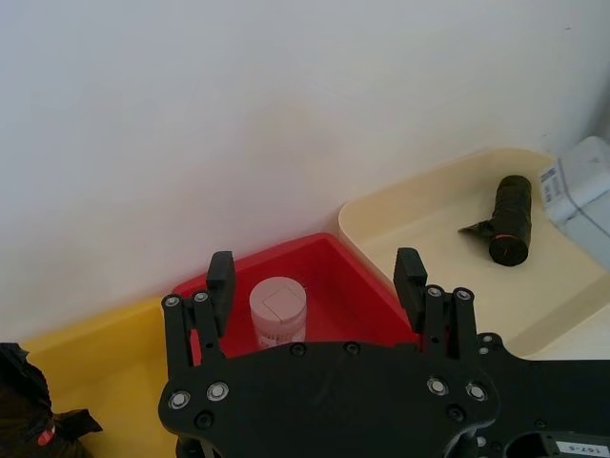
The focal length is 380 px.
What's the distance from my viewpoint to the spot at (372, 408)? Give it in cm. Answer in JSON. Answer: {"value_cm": 9.6}
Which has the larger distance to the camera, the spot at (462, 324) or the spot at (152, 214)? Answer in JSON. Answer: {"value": "spot at (152, 214)"}
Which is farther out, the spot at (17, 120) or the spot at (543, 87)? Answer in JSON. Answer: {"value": "spot at (543, 87)"}
